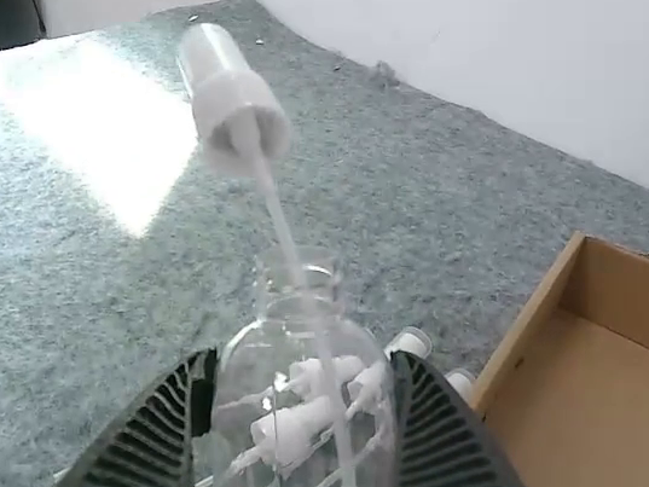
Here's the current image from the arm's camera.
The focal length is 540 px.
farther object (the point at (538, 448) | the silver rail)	not found
